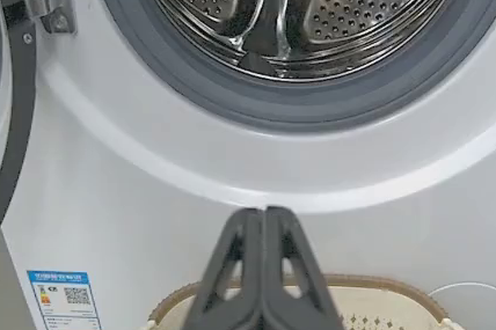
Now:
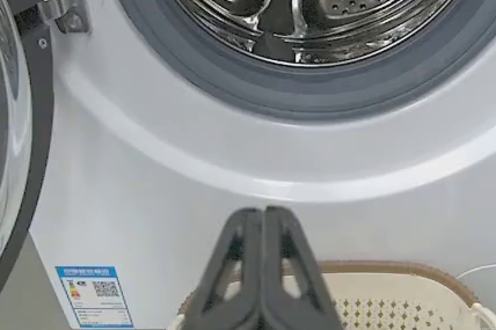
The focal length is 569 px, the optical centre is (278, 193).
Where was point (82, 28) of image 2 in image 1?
[68, 29]
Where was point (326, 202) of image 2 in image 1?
[303, 212]
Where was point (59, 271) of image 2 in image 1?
[30, 275]
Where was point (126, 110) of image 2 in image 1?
[107, 113]
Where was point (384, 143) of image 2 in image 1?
[359, 156]
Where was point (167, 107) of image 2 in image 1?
[148, 111]
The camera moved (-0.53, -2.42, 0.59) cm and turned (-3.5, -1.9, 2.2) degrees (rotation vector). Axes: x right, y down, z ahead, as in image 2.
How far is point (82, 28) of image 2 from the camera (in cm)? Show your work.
In image 1: (68, 29)
Lens distortion: small
With the camera's turn undone = (68, 29) rotated by (3.5, 1.9, -2.2) degrees = (79, 1)
Parallax in y = 1 - 28 = -27 px
Pixels from centre = 1 - 193 = -192 px
Depth = (focal length * move down - pixels from centre * move ahead) / parallax = (569 * (-2.42) - (-192) * 0.59) / (-27) = (-1376.98 - (-113.28)) / (-27) = -1263.7 / (-27) = 46.8 cm
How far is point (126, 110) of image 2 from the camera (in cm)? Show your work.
In image 1: (107, 113)
Lens distortion: small
With the camera's turn undone = (107, 113) rotated by (3.5, 1.9, -2.2) degrees = (122, 84)
Parallax in y = 84 - 110 = -26 px
Pixels from centre = 84 - 193 = -109 px
Depth = (focal length * move down - pixels from centre * move ahead) / parallax = (569 * (-2.42) - (-109) * 0.59) / (-26) = (-1376.98 - (-64.31)) / (-26) = -1312.67 / (-26) = 50.5 cm
